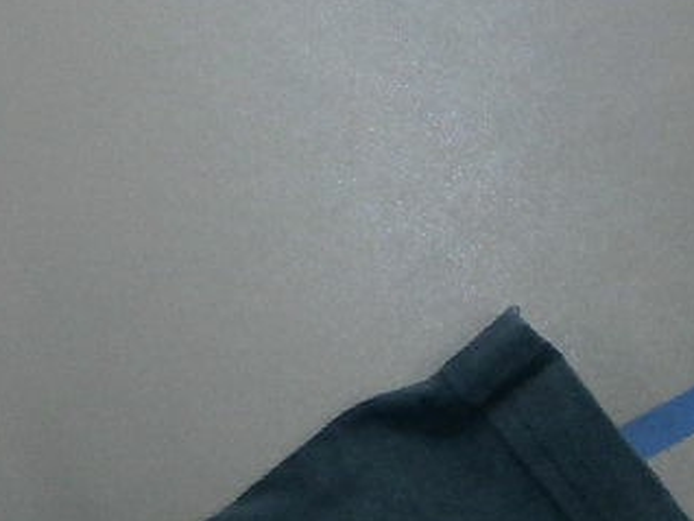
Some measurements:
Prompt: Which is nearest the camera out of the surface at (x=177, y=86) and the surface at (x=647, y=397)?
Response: surface at (x=647, y=397)

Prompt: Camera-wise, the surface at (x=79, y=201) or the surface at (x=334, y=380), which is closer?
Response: surface at (x=334, y=380)

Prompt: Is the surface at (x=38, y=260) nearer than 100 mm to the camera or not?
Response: Nope

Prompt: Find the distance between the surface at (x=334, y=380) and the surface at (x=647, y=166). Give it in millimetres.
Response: 104

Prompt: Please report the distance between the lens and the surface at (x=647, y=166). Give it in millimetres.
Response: 276

